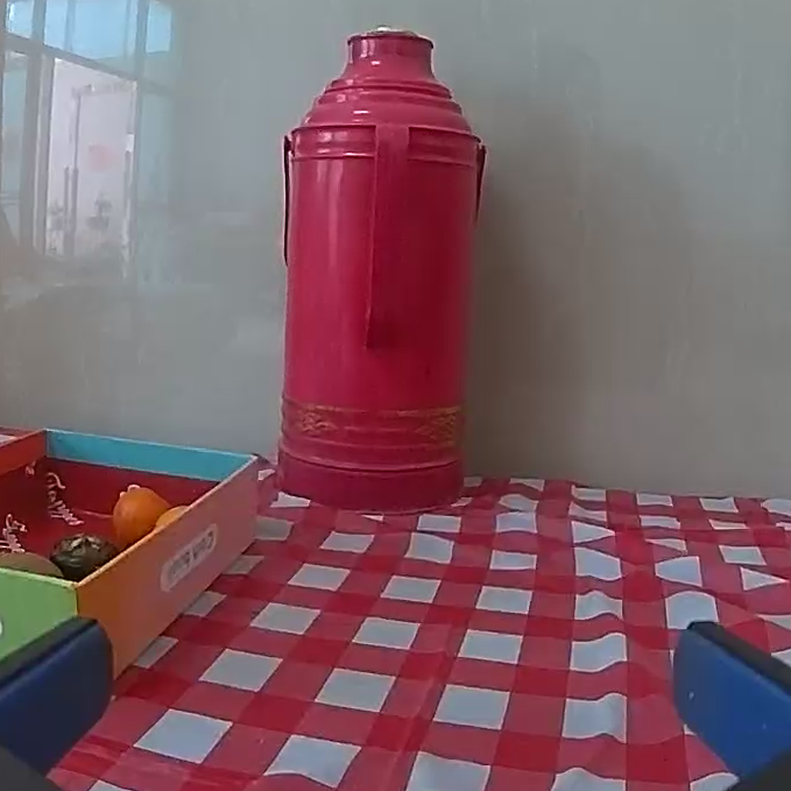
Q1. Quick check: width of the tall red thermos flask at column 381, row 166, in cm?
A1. Around 13.8 cm across.

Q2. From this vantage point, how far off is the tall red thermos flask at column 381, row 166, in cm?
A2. That's 56.2 cm.

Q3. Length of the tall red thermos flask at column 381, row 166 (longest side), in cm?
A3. It's about 36.6 cm long.

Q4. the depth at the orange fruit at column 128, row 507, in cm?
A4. That's 51.6 cm.

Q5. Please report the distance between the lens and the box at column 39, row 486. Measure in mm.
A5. It's roughly 584 mm from the lens.

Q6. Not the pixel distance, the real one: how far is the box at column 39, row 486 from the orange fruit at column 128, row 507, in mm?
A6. Best guess: 113 mm.

